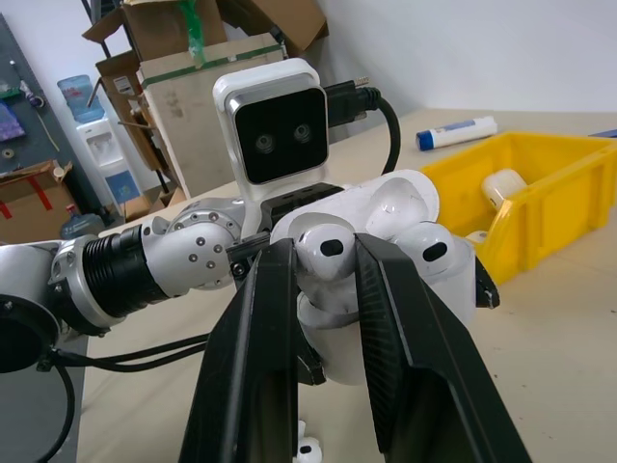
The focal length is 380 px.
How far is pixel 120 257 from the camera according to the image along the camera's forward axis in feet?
0.84

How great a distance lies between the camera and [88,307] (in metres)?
0.25

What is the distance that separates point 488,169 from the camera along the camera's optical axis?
0.43 meters

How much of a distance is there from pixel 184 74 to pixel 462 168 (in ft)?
3.00

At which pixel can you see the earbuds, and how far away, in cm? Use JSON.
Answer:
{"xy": [327, 247], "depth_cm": 10.3}

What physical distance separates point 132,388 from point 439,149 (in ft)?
1.96

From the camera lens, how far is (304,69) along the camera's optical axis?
0.574ft

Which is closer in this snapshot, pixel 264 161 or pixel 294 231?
pixel 294 231

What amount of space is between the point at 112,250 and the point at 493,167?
0.40 meters

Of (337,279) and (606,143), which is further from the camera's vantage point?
(606,143)

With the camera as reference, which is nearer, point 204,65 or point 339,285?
point 339,285

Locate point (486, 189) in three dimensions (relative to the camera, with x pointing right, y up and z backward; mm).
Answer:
(203, 46, -418)

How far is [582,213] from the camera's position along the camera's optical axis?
1.113 ft

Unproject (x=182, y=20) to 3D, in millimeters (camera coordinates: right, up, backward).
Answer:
(-345, 592, -1052)

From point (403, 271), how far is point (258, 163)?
0.12 meters

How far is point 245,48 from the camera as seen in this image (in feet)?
3.73

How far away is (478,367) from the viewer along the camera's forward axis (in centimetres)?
6.0

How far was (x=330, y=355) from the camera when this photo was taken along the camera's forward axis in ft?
0.35
